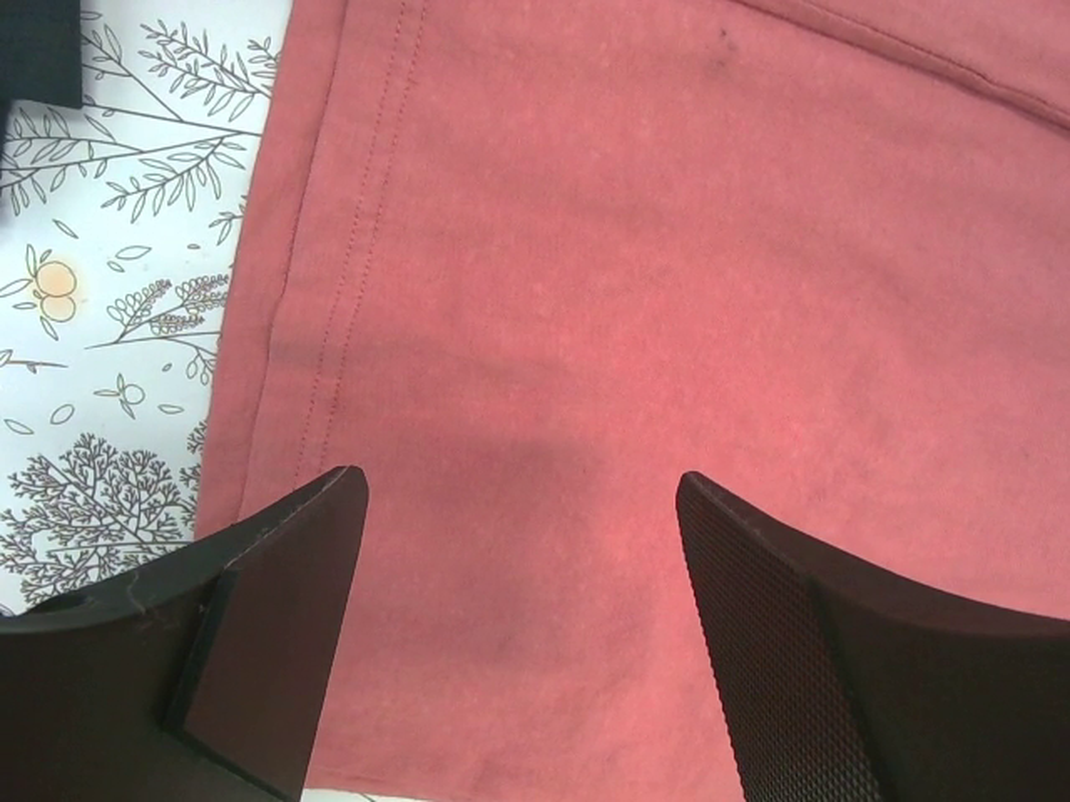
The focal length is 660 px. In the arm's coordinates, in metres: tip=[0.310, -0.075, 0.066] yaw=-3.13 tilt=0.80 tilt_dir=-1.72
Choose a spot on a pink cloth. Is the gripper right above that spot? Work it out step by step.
Pink cloth: at (574, 254)
Where the gripper would land: (491, 452)
Offset right in the picture ≈ 0.025 m
Offset up in the picture ≈ 0.059 m
Picture right, in the arm's axes = (cos(yaw), sin(yaw)) = (cos(-3.13), sin(-3.13)) = (-1.000, -0.012)
Picture up, in the arm's axes = (-sin(yaw), cos(yaw)) = (0.012, -1.000)
Move = offset right * picture right + offset up * picture up = 0.025 * (-1.000, -0.012) + 0.059 * (0.012, -1.000) = (-0.024, -0.059) m
Goal = tip + move = (0.310, -0.075) + (-0.024, -0.059) = (0.286, -0.134) m
Distance to move = sqrt((-0.024)^2 + (-0.059)^2) = 0.064 m
Lined up (within 0.02 m)? 0.064 >= 0.02, so no
